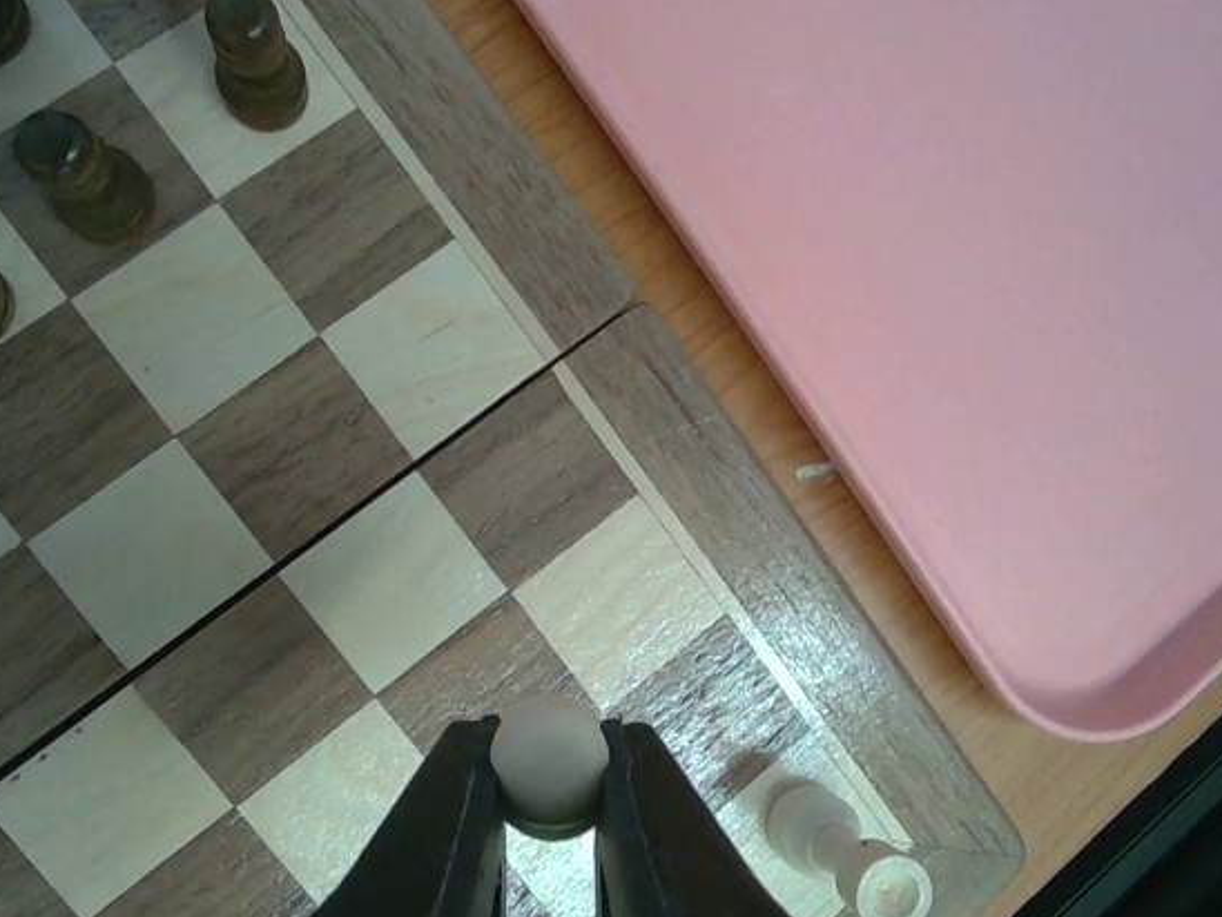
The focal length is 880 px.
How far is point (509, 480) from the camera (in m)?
0.162
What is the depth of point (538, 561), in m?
0.163
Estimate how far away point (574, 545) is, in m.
0.164
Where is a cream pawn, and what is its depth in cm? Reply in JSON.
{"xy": [549, 761], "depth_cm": 8.2}
